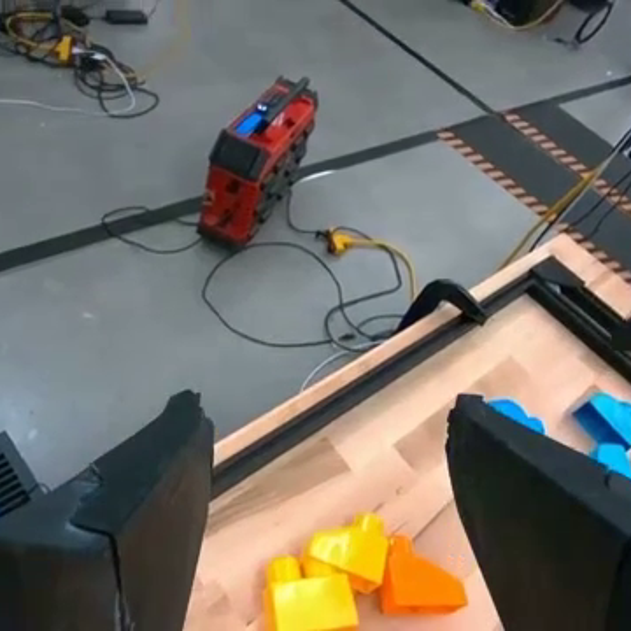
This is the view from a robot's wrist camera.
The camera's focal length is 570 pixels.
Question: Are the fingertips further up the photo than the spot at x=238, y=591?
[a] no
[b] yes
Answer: [b] yes

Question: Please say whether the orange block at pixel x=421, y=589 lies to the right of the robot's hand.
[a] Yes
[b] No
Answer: [a] Yes

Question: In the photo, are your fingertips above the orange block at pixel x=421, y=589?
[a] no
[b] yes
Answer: [b] yes

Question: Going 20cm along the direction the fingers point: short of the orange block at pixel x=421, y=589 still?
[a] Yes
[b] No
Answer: [a] Yes

